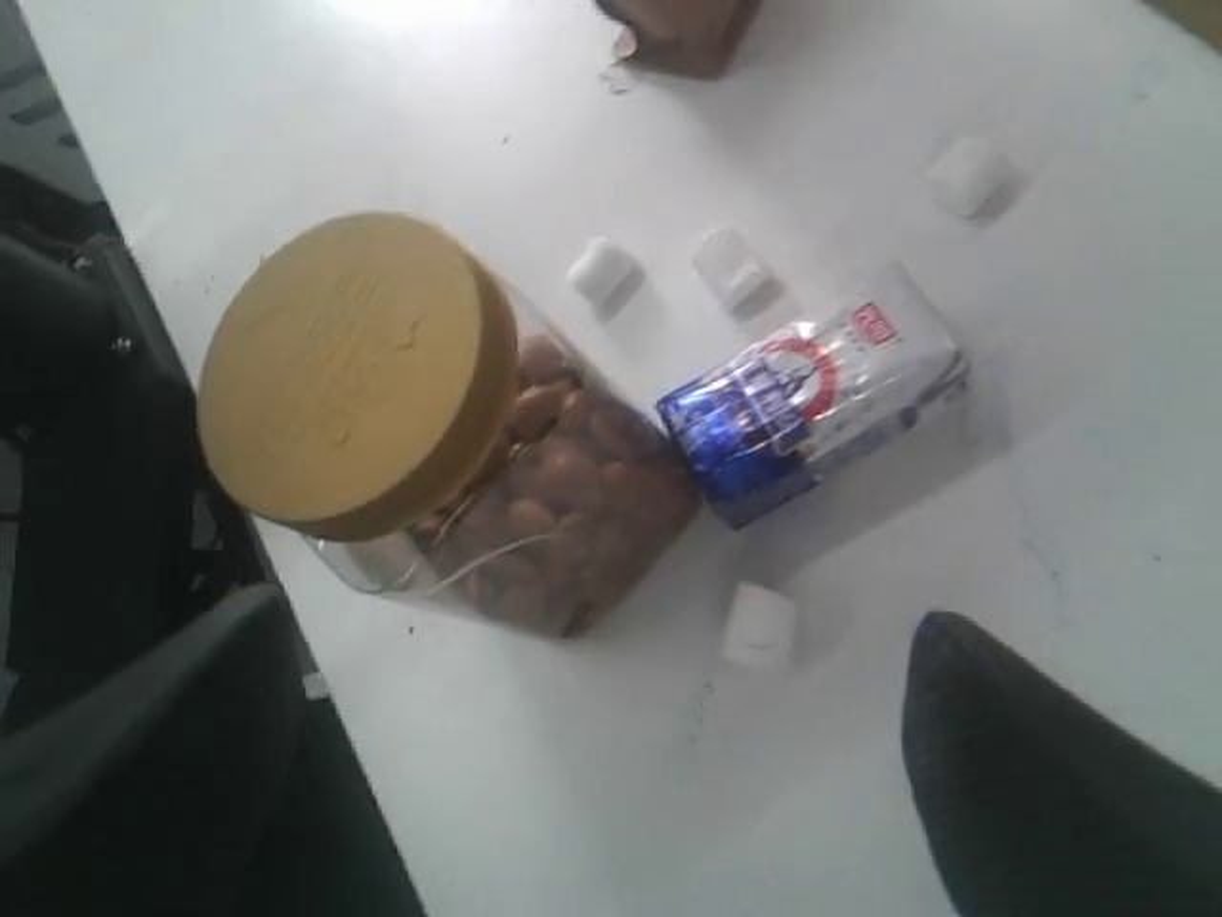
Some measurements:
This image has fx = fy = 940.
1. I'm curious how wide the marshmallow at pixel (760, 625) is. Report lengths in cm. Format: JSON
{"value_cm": 2.5}
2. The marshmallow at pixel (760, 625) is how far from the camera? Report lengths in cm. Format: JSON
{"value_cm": 33.0}
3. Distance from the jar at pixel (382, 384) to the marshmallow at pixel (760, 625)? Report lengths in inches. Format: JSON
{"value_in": 6.4}
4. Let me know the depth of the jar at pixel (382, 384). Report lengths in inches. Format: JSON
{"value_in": 9.6}
